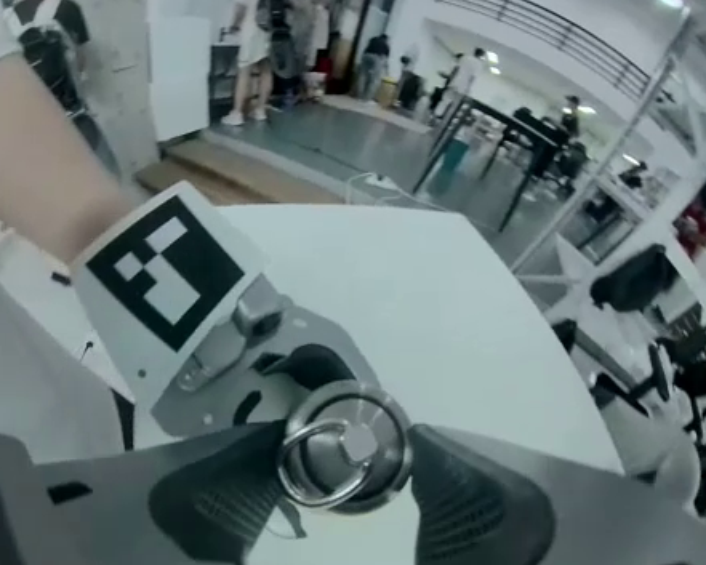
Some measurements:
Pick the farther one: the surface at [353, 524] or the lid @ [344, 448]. The surface at [353, 524] lies farther out.
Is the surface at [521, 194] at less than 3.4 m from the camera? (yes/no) Yes
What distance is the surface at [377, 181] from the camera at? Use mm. About 1595 mm.
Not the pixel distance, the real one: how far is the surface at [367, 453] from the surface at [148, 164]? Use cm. About 242.4 cm, straight-line.
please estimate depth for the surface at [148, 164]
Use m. I'd estimate 1.508 m.
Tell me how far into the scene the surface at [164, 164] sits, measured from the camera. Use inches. 63.1 in from the camera.
